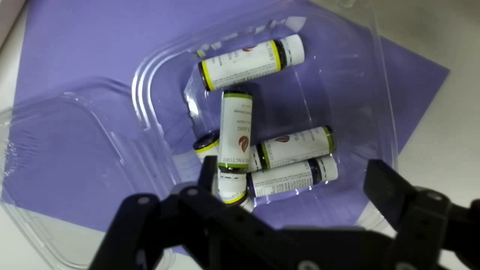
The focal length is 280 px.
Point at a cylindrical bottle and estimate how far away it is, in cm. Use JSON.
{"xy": [234, 68], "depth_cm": 20.2}
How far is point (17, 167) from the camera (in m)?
0.240
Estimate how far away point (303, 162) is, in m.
0.235
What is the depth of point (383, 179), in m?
0.140
